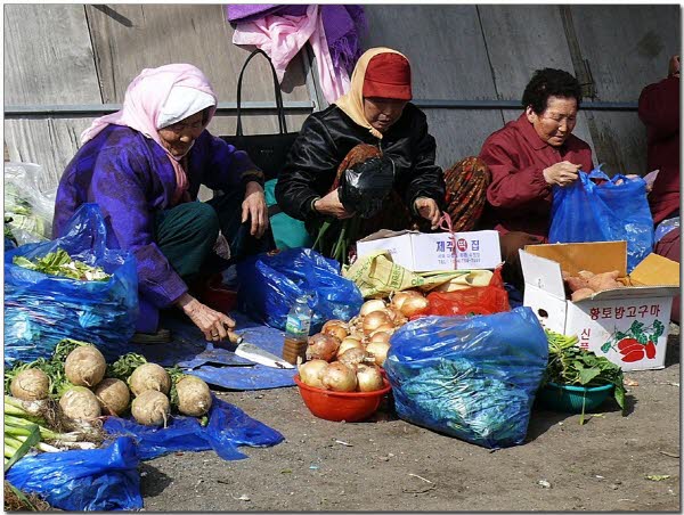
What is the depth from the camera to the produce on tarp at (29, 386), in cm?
361.5
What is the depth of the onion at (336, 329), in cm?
464.1
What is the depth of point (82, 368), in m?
3.71
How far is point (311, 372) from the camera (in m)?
4.09
